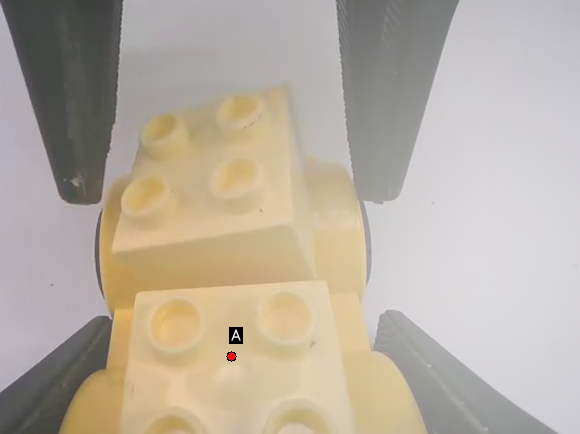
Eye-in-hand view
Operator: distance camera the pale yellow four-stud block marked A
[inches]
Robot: 2.4
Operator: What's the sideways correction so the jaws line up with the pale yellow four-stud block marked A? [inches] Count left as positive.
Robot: +0.1
